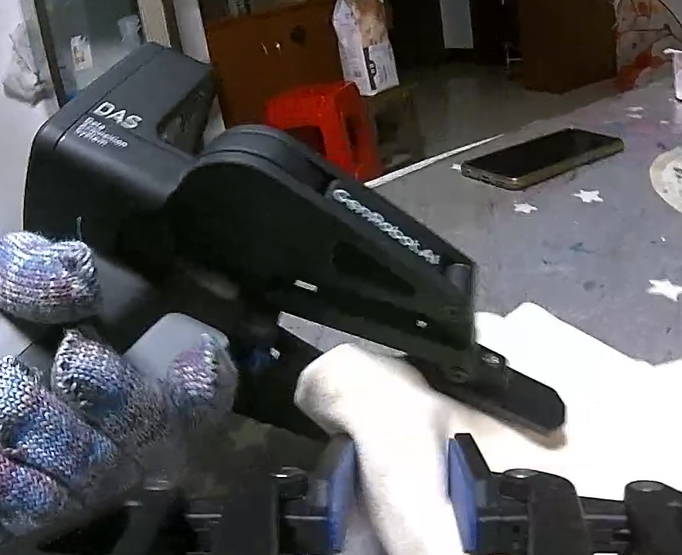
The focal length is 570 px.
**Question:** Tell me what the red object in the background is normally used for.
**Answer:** It is a stool, normally used for sitting on.

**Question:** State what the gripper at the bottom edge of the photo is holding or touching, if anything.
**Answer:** It has a bunched part of the white cloth between its jaws.

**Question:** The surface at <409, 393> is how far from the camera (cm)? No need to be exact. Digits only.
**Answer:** 17

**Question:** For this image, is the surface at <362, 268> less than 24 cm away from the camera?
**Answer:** yep

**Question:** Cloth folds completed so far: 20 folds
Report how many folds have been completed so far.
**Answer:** 20 folds have been completed so far.

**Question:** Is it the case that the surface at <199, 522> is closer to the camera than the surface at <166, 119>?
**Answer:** yep

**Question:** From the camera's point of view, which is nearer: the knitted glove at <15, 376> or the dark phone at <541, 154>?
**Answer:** knitted glove

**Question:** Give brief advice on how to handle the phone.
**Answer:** Grip gently by the edges; don't drop it.

